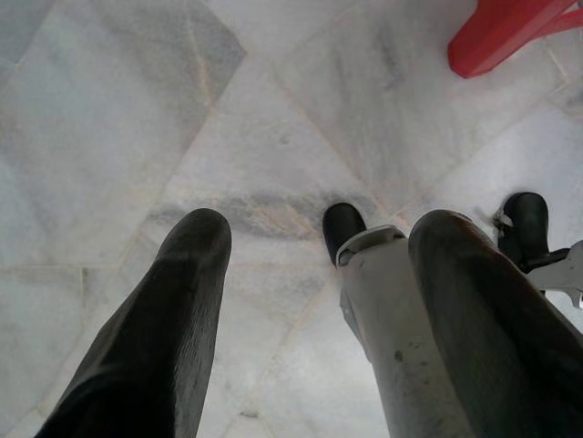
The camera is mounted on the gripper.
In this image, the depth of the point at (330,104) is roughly 608 millimeters.
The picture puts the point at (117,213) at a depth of 638 millimeters.
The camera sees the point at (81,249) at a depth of 646 millimeters.
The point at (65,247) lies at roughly 647 millimeters from the camera.
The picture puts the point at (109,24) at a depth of 614 millimeters.
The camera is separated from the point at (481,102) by 598 millimeters.
